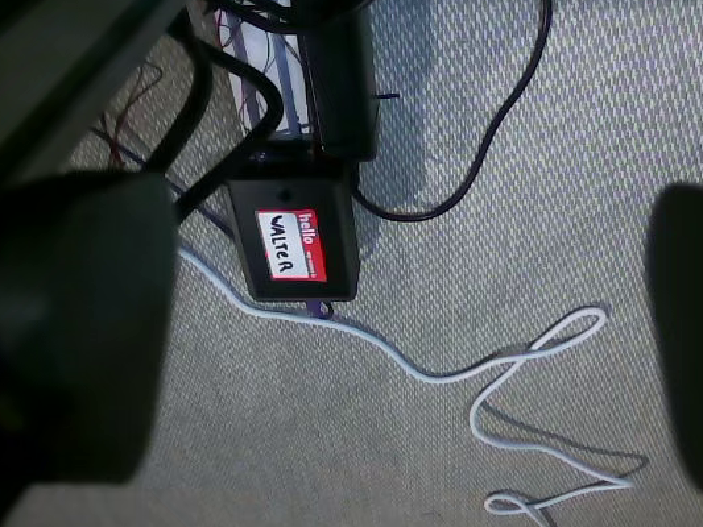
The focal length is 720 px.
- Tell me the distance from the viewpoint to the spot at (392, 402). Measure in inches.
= 33.1
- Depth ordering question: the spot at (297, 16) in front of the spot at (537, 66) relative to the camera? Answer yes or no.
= Yes.
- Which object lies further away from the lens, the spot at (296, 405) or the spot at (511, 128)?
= spot at (296, 405)
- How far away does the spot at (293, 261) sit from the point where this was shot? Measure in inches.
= 24.6
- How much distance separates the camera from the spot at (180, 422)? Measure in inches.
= 34.8
